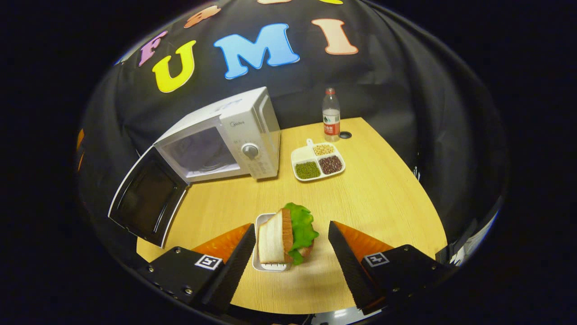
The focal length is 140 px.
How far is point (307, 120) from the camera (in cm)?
64.1
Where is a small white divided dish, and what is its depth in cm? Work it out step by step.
Position in the image: (303, 155)
Edges: (291, 163), (339, 152)
Apparent size = √((339 − 291)² + (163 − 152)²) = 49 px
Actual size ≈ 15.8 cm
Depth = focal length × actual size / apparent size = 140 × 15.8 / 49 = 45.1 cm
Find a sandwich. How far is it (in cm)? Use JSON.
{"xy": [287, 234], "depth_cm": 19.4}
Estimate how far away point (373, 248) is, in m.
0.079
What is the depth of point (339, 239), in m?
0.108
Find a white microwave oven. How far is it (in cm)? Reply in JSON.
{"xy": [213, 154], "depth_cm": 45.8}
